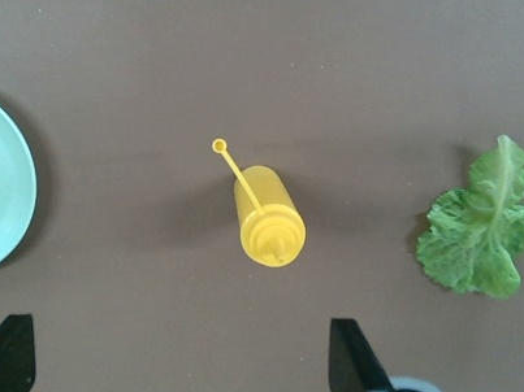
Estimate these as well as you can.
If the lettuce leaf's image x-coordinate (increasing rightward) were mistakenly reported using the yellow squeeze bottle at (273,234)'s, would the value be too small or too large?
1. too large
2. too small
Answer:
2. too small
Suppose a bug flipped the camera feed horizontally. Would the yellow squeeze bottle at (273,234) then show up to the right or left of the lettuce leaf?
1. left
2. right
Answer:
2. right
